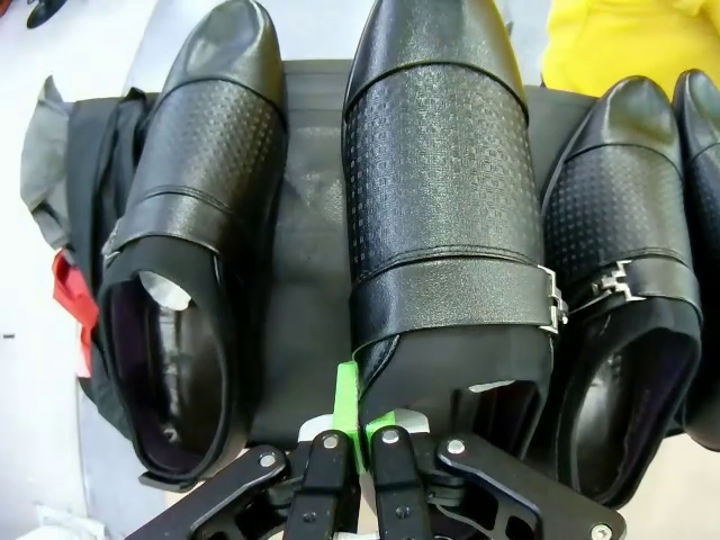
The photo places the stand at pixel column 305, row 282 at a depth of 24.7 centimeters.
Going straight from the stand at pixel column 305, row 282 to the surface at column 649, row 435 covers 22.1 centimeters.
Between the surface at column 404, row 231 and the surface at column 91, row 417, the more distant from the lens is the surface at column 91, row 417.
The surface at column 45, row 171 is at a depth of 52.2 centimeters.
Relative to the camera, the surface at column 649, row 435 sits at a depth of 17.1 centimeters.
